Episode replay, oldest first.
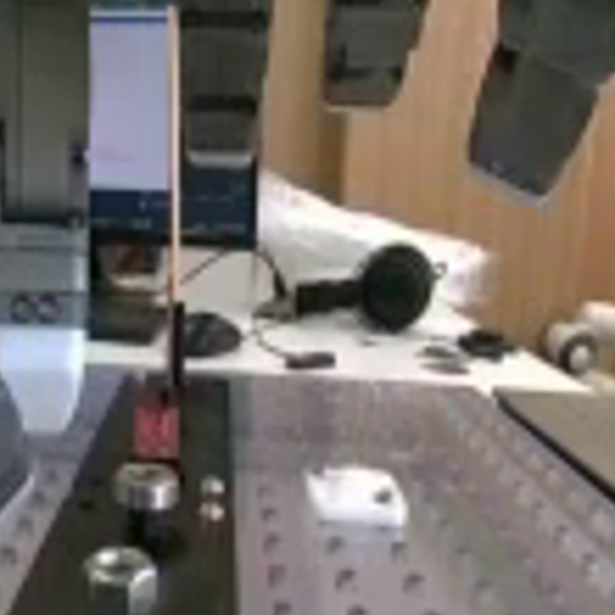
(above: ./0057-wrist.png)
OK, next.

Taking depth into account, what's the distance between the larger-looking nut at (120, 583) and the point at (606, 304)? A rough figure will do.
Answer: 3.0 m
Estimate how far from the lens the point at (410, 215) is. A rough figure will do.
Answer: 2.8 m
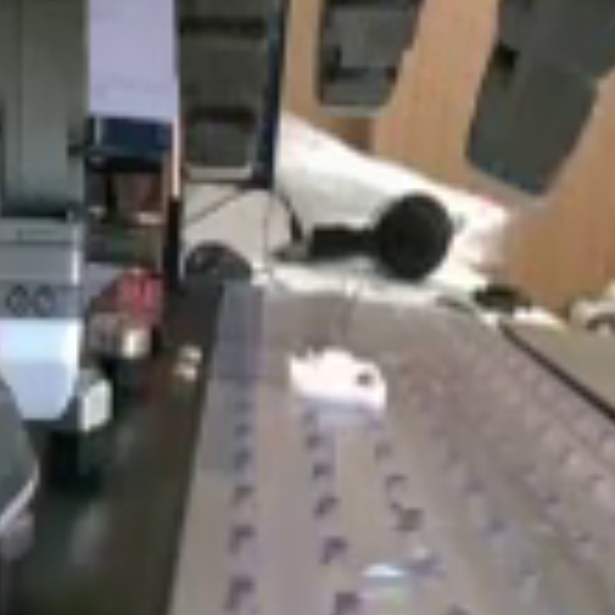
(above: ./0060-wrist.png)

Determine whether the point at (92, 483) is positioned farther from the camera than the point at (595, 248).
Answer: no
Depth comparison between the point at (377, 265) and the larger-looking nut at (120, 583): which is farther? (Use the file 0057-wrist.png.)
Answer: the point at (377, 265)
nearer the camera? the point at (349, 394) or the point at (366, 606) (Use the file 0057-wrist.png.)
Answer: the point at (366, 606)
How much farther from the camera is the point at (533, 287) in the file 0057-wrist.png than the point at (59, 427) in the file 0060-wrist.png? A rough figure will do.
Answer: 2.7 m
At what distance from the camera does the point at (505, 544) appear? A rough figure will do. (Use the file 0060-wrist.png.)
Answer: 0.2 m
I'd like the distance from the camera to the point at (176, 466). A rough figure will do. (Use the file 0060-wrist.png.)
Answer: 0.2 m
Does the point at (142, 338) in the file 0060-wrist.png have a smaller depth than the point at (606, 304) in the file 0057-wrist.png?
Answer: yes
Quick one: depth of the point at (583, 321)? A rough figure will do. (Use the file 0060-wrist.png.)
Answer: 2.6 m
